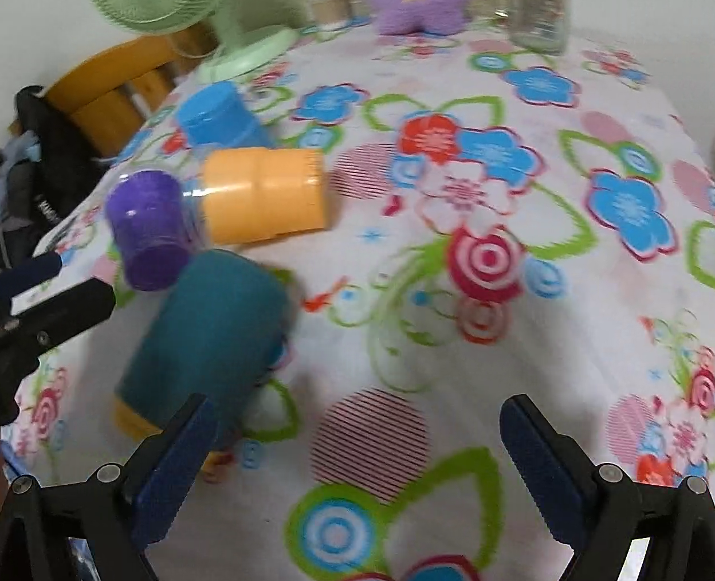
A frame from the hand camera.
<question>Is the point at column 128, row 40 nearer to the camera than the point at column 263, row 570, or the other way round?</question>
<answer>The point at column 263, row 570</answer>
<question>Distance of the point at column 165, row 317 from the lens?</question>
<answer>161 mm</answer>
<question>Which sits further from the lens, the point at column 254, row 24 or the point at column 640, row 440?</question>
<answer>The point at column 254, row 24</answer>
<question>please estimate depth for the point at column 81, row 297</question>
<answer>105 mm</answer>
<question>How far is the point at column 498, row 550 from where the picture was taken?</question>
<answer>122 mm</answer>
